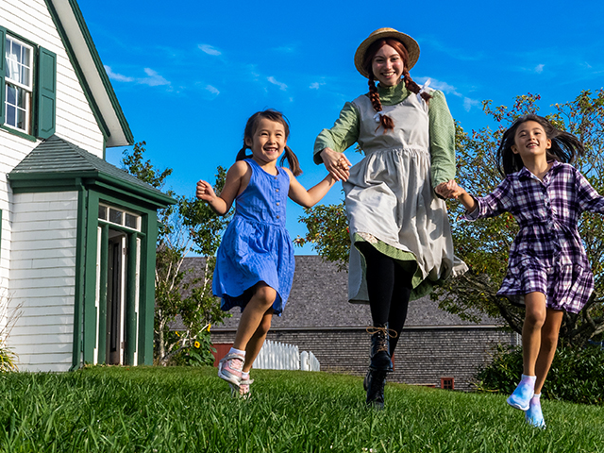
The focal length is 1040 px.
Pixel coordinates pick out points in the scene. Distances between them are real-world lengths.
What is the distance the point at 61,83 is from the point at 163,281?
905 centimetres

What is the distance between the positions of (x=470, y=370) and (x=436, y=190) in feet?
94.5

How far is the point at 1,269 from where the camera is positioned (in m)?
12.2

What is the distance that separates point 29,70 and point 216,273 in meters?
9.39

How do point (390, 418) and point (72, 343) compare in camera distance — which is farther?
point (72, 343)

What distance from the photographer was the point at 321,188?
4.89 meters

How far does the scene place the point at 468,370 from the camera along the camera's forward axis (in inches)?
1304

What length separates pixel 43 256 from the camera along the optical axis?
12.4 m

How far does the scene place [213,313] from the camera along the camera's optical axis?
20908 mm

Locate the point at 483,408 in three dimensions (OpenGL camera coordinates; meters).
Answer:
(1.07, -1.07, -6.07)

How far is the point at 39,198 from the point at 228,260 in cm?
841

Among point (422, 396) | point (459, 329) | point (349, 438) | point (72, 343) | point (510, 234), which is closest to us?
point (349, 438)

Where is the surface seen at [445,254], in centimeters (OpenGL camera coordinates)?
(71, -14, -503)

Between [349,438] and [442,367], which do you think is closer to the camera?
[349,438]

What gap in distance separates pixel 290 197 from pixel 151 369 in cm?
772

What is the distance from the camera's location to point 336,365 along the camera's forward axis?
33918 millimetres

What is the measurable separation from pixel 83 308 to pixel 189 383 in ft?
20.8

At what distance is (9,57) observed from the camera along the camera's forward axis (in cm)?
1285

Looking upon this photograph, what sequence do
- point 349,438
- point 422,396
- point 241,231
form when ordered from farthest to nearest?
1. point 422,396
2. point 241,231
3. point 349,438

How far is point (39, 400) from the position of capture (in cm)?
305

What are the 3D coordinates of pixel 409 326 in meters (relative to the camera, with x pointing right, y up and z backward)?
(3.56, -3.29, -34.03)

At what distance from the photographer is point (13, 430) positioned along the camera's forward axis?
2.56 metres

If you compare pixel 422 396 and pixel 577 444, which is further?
pixel 422 396
